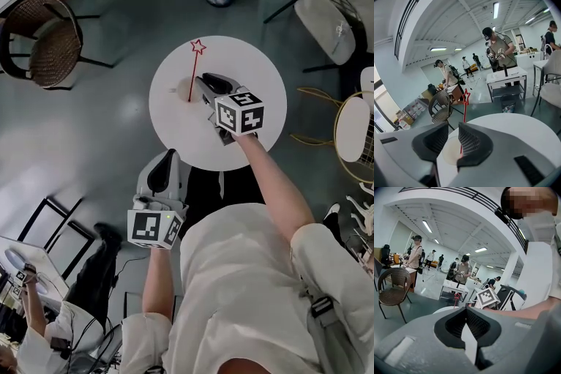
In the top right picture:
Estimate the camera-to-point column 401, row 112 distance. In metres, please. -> Point column 401, row 112 sits about 1.55 m away.
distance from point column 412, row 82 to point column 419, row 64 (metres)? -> ~1.34 m
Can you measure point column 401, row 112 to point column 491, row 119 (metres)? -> Best guess: 3.35 m.
